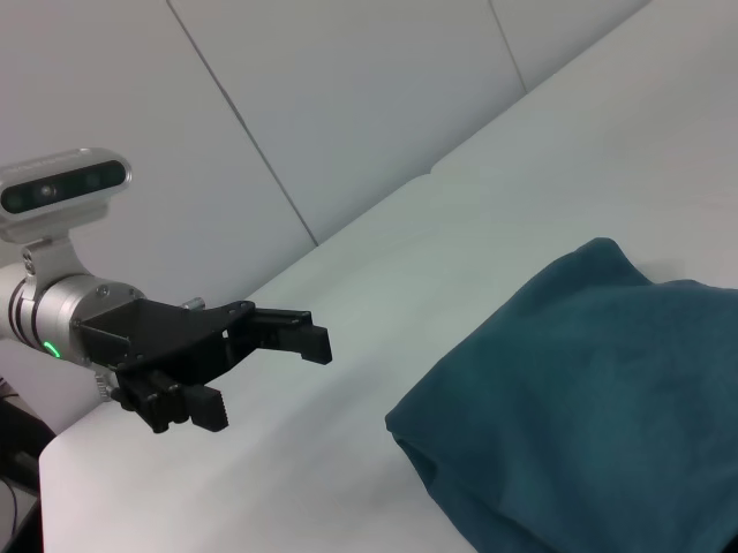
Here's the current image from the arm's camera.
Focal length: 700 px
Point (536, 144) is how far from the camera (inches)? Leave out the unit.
33.3

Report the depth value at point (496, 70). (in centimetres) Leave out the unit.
100.9

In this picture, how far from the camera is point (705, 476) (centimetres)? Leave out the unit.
34.7

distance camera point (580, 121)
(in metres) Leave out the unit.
0.835

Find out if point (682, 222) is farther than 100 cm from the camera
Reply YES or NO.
NO

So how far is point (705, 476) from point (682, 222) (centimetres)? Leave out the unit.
25.8

